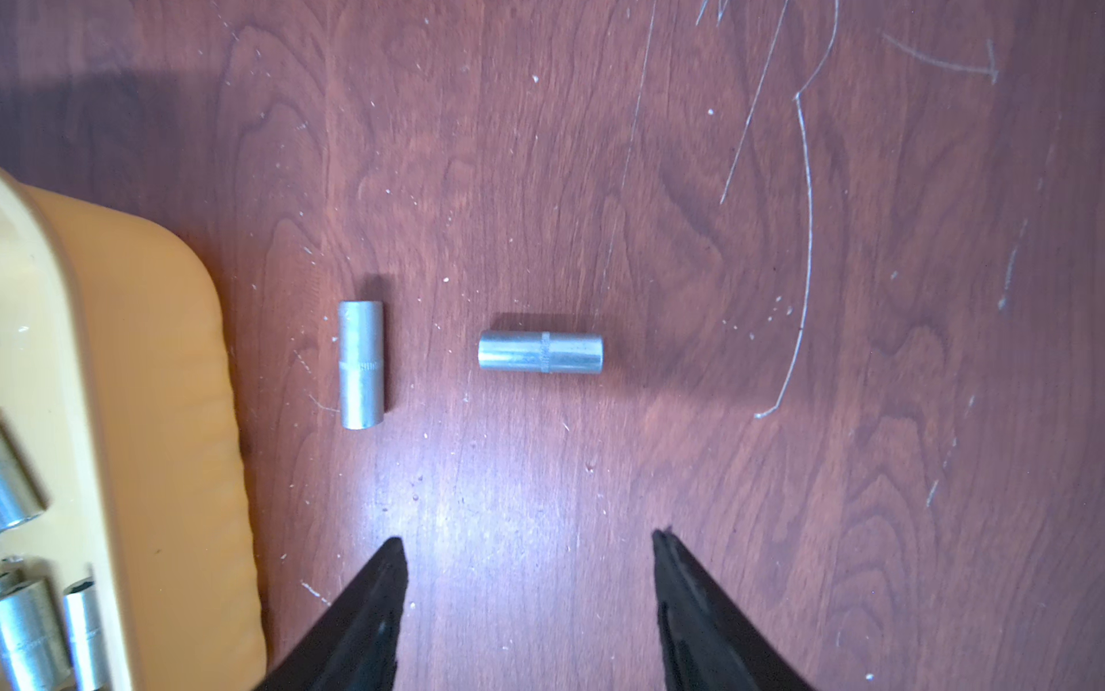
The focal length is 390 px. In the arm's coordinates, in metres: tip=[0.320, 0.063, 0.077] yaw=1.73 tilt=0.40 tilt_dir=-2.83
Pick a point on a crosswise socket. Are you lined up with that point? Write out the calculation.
Crosswise socket: pixel (542, 352)
Going straight down, the gripper lands at: (551, 459)
Error right in the picture: about -0.003 m
Error up in the picture: about 0.043 m
Picture right, in the arm's axes = (cos(yaw), sin(yaw)) = (cos(1.73), sin(1.73)) = (-0.159, 0.987)
Picture up, in the arm's axes = (-sin(yaw), cos(yaw)) = (-0.987, -0.159)
Move = error right * picture right + error up * picture up = -0.003 * (-0.159, 0.987) + 0.043 * (-0.987, -0.159) = (-0.042, -0.010) m
Target = tip + move = (0.320, 0.063) + (-0.042, -0.010) = (0.278, 0.053) m
Distance to move = sqrt((-0.042)^2 + (-0.010)^2) = 0.043 m
Lined up (within 0.02 m)? 0.043 >= 0.02, so no
